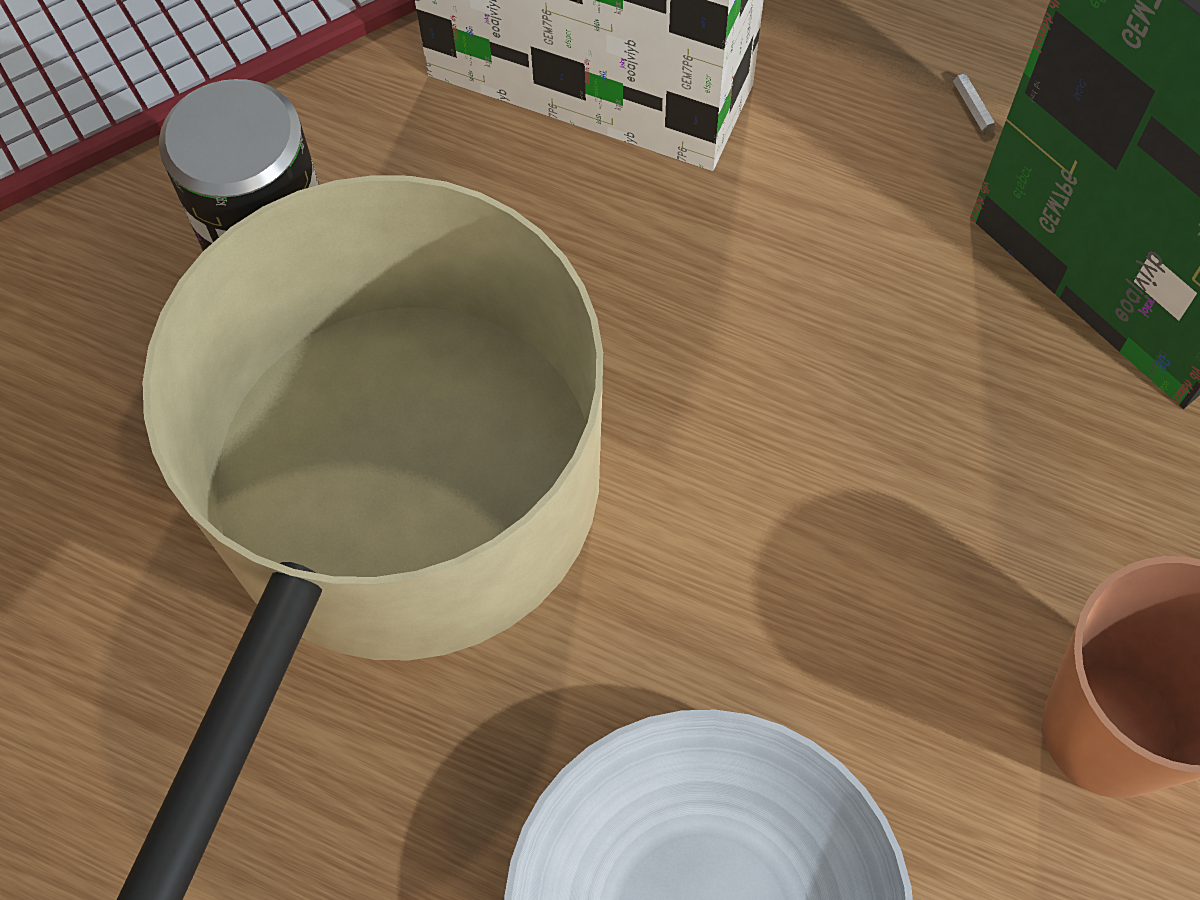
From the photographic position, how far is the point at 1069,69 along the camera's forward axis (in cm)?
70.2

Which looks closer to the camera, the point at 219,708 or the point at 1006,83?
the point at 219,708

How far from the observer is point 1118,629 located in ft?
2.284

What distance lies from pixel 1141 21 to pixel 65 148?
0.555 metres

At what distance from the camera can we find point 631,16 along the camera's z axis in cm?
76.9

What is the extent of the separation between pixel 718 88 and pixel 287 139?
22.0 cm

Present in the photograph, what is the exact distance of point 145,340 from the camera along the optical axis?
81.6cm

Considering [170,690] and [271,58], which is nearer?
[170,690]

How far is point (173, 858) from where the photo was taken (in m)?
0.570

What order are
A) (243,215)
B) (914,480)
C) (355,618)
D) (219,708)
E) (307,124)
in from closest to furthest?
(219,708) < (355,618) < (243,215) < (914,480) < (307,124)

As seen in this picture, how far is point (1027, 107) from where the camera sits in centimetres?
74.3

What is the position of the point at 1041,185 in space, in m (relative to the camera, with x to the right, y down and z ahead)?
(0.218, -0.131, 0.772)

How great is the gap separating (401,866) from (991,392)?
14.72 inches

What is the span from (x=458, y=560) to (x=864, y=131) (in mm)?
377

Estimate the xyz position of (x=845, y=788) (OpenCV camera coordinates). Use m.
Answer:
(0.107, 0.147, 0.680)

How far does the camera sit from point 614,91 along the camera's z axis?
0.828 m

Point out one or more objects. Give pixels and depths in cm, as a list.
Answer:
- pot [367,444]: 78.5 cm

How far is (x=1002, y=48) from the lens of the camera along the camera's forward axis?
890mm
